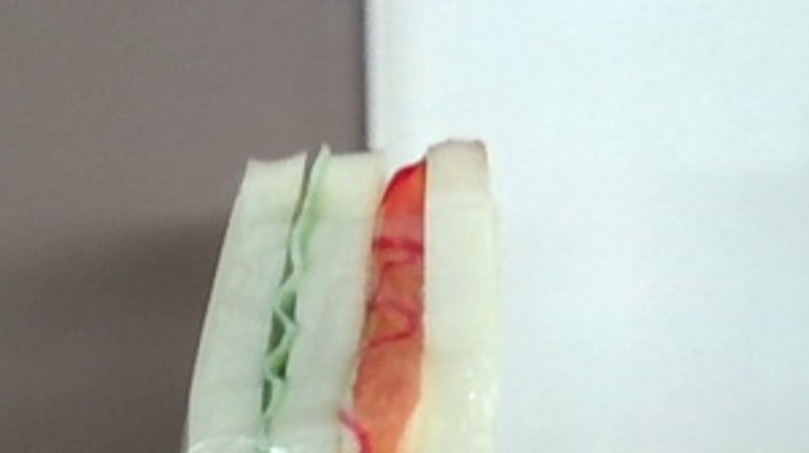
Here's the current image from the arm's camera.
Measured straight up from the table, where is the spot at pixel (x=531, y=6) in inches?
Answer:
about 0.0 inches
